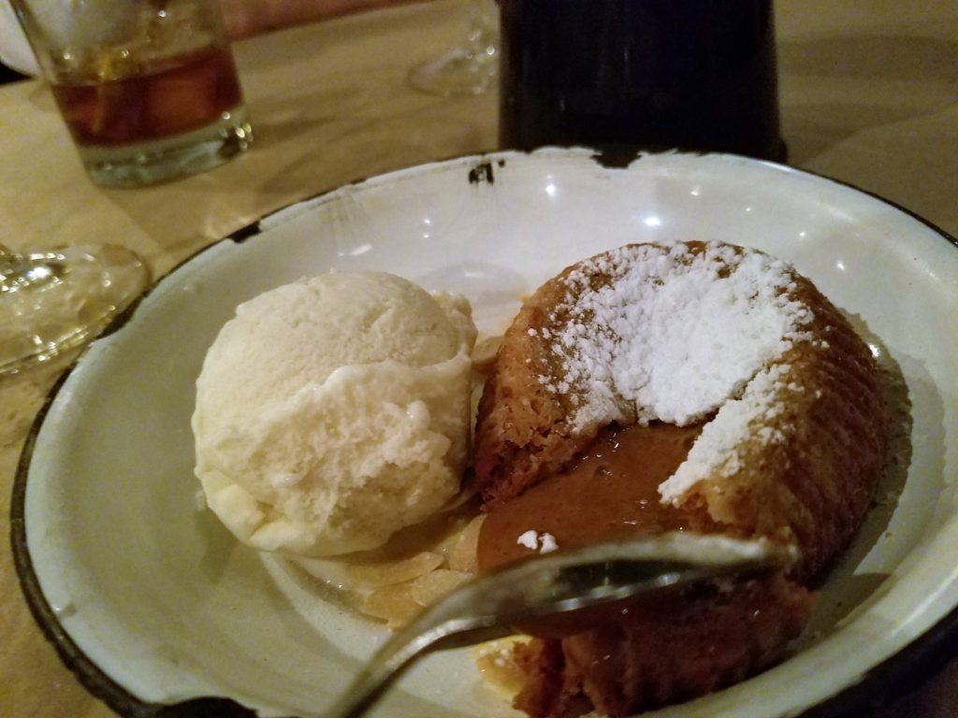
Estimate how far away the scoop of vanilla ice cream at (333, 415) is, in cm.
15.3
